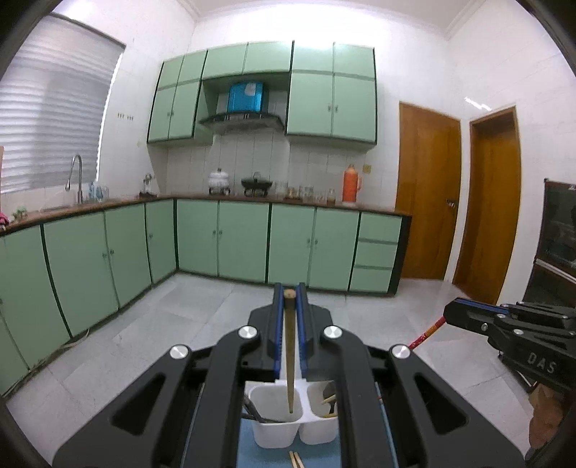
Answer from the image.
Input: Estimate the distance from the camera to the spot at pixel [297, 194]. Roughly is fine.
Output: 2.0 m
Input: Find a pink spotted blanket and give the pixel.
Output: Not in the image
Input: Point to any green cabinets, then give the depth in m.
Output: [223, 241], 1.9 m
